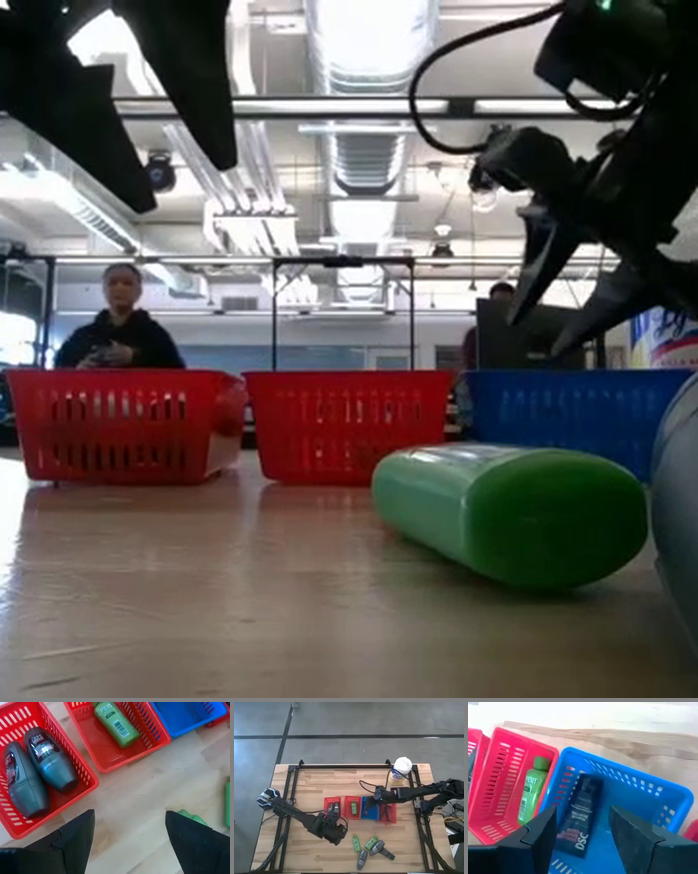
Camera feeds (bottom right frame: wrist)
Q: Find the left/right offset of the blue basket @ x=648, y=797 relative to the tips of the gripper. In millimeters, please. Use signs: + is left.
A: -72
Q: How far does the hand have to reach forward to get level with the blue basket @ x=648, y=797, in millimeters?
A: 55
